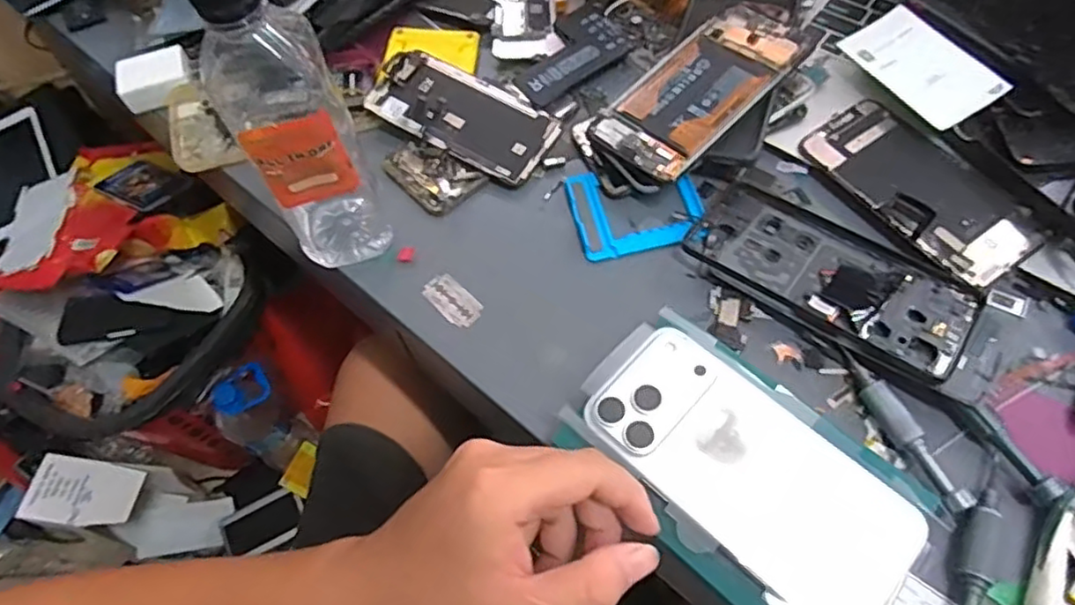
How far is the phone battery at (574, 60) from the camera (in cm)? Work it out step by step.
Endpoints: (530, 101), (618, 25)
True size ~ 8.7 cm
Size in pixels = sqrt((618 - 530)**2 + (101 - 25)**2) = 116 px
Focal length ~ 650 px
Distance = focal length * true size / size in pixels = 650 * 8.7 / 116 = 48.7 cm
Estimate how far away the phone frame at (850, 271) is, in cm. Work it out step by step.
Endpoints: (698, 220), (965, 348)
True size ~ 17.9 cm
Size in pixels = sqrt((965 - 698)**2 + (348 - 220)**2) = 296 px
Distance = focal length * true size / size in pixels = 650 * 17.9 / 296 = 39.3 cm
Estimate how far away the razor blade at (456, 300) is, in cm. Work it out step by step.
Endpoints: (430, 279), (475, 322)
True size ~ 3.9 cm
Size in pixels = sqrt((475 - 430)**2 + (322 - 279)**2) = 62 px
Distance = focal length * true size / size in pixels = 650 * 3.9 / 62 = 40.9 cm
